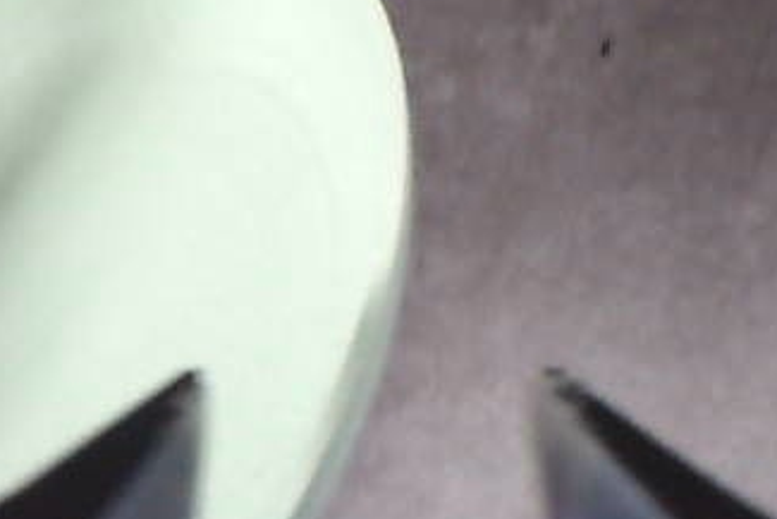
left/right distance from the fingertips to the round pale green plate located at x=125, y=173
I need it in centimetres. Round it. Format: JSON Use signs: + is right.

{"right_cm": -7}

what's the forward distance to the round pale green plate located at x=125, y=173 from the fingertips along the approach axis
I need it in centimetres. Round it. Format: JSON

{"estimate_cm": 15}

